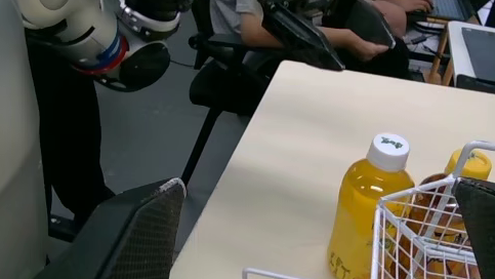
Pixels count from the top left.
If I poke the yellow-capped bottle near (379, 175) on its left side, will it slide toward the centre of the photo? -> no
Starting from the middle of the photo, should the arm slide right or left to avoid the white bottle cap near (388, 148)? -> left
